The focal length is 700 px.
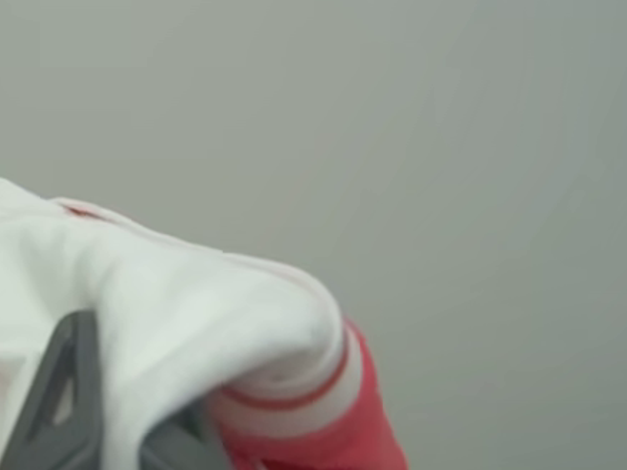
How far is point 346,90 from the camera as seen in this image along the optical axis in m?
0.57

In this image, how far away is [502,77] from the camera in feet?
1.86

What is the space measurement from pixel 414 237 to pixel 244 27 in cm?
21.3

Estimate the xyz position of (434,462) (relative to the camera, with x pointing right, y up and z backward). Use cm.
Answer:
(10.4, -20.0, -64.5)

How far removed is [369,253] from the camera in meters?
0.60

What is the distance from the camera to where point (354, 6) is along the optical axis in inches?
21.89

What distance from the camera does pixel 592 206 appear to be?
589 millimetres

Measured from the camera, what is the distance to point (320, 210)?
59.5cm

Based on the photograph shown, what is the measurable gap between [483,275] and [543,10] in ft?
0.65

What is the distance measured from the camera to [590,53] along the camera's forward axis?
0.56m

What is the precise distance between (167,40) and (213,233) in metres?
0.16

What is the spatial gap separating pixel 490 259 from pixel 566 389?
0.13 m

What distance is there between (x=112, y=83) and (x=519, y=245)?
34.7 cm

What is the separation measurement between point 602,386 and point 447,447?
12.9 centimetres

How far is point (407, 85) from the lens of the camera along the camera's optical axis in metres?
0.57

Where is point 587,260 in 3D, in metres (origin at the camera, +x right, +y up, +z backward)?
(0.202, -0.022, -0.599)

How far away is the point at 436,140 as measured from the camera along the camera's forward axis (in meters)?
0.58

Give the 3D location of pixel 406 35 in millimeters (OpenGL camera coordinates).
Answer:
(64, 146, -560)
